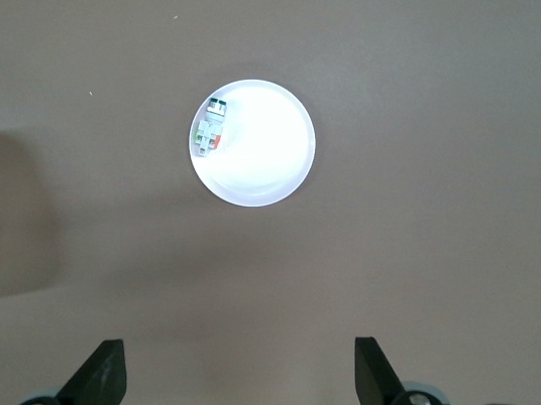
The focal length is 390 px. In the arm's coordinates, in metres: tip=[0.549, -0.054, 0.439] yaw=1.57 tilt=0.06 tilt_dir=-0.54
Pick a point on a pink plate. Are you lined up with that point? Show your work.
Pink plate: pixel (263, 162)
Where the gripper would land: (264, 194)
Offset right in the picture ≈ -0.001 m
Offset up in the picture ≈ 0.049 m
Picture right, in the arm's axes = (cos(yaw), sin(yaw)) = (cos(1.57), sin(1.57)) = (0.001, 1.000)
Picture up, in the arm's axes = (-sin(yaw), cos(yaw)) = (-1.000, 0.001)
Move = offset right · picture right + offset up · picture up = -0.001 · (0.001, 1.000) + 0.049 · (-1.000, 0.001) = (-0.049, -0.001) m
Goal = tip + move = (0.549, -0.054) + (-0.049, -0.001) = (0.500, -0.055) m
Distance to move = √((-0.049)² + (-0.001)²) = 0.049 m
Lined up (within 0.02 m)? 0.049 ≥ 0.02, so no
